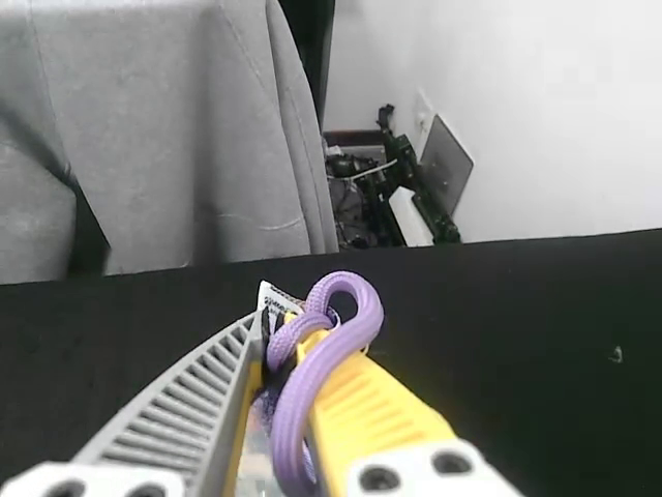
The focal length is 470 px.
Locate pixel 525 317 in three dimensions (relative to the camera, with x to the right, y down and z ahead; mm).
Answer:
(244, 86, 549)

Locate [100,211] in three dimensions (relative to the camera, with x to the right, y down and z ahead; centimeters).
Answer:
(-27.5, -4.1, 59.7)

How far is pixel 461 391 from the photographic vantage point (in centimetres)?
48.0

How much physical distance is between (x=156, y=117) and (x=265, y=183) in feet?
0.521

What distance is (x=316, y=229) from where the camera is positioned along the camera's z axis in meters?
0.686

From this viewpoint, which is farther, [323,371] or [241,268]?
[241,268]

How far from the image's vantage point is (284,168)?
0.621 meters

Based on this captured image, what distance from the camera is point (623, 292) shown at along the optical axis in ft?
1.856

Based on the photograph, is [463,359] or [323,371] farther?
[463,359]

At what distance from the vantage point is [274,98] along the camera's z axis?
1.866 feet

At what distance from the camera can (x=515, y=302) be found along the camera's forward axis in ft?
1.847

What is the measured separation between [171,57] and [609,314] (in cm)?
57.6

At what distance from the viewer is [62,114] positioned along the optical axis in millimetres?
514

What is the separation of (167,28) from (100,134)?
0.142 metres

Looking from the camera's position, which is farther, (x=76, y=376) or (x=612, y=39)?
(x=612, y=39)

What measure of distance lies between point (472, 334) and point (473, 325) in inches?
0.52

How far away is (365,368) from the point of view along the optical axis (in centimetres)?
10.5

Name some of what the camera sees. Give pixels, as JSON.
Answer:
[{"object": "purple cord", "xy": [318, 298]}]
